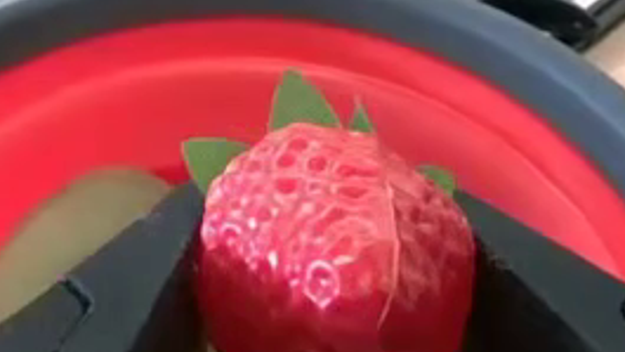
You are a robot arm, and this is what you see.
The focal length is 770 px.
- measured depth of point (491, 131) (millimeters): 205
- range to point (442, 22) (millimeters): 204
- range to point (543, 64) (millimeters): 191
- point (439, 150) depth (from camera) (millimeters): 212
